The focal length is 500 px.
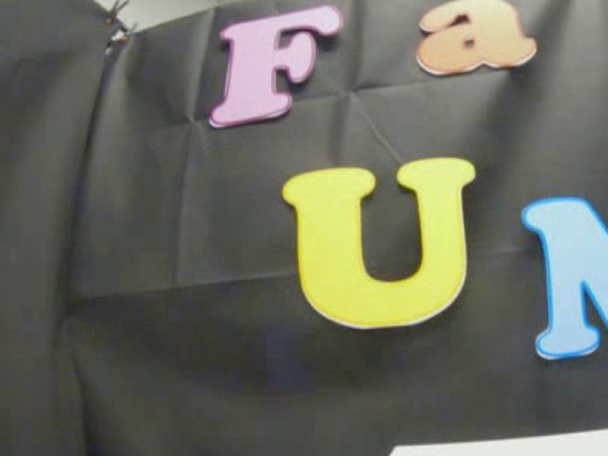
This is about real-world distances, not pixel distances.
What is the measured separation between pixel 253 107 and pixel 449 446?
853 mm

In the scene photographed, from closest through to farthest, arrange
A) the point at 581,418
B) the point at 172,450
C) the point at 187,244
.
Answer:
1. the point at 581,418
2. the point at 172,450
3. the point at 187,244

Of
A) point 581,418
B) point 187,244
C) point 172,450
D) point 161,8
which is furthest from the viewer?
point 161,8

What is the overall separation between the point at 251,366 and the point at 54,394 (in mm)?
407

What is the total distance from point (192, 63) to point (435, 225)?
0.758 metres

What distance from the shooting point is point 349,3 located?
1.134m

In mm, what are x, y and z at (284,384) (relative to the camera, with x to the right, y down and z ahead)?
(-44, 301, 810)

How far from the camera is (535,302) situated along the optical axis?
763 millimetres

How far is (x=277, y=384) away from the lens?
81.2 cm

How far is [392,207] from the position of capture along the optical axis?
896mm

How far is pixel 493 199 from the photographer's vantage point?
0.850 metres

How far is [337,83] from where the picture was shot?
1039 millimetres

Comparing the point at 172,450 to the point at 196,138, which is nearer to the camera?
the point at 172,450

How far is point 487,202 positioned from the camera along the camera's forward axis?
851 mm

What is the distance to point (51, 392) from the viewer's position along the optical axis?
80.1 centimetres

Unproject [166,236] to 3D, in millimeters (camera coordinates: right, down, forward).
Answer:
(-275, 9, 949)

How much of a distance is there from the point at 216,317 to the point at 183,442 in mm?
269

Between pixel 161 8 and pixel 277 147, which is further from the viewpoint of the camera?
pixel 161 8

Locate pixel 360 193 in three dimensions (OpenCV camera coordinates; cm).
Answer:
(10.3, -7.3, 91.0)

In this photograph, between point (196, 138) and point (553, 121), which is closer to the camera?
point (553, 121)

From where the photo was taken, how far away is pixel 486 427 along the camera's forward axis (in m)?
0.710

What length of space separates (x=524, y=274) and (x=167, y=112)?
34.18 inches

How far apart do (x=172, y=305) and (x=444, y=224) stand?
52.9 centimetres
